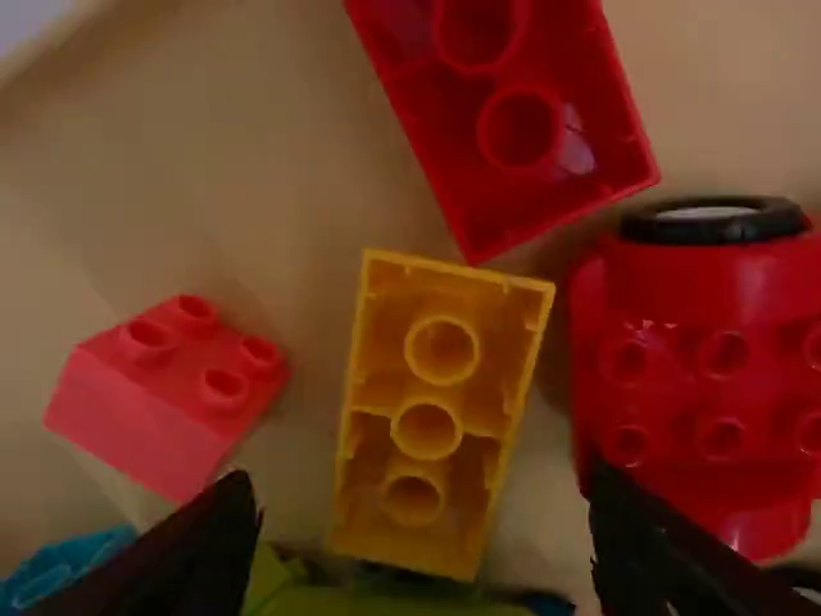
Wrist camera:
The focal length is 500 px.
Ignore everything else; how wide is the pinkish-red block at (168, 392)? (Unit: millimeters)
32 mm.
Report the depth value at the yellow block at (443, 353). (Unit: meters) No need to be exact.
0.09 m.
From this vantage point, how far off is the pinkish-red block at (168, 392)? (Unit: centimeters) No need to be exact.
9 cm.
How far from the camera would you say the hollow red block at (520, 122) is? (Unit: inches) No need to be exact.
3 in.
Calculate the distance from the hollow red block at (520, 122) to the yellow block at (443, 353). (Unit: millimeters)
41 mm.
